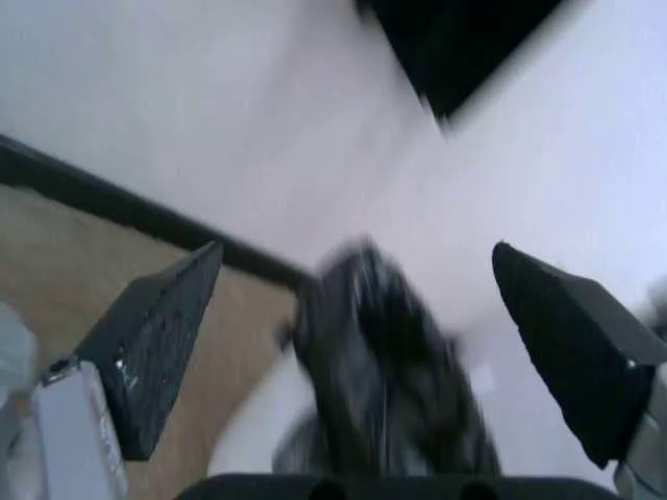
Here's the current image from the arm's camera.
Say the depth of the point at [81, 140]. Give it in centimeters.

Somewhere near 42.0 cm.

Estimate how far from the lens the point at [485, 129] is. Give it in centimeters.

About 60.2 cm.

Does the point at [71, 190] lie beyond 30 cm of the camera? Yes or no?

Yes.

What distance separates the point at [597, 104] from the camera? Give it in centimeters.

Close to 64.0 cm.

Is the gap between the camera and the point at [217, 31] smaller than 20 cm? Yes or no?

No.

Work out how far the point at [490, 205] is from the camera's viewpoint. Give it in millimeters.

About 751 mm.

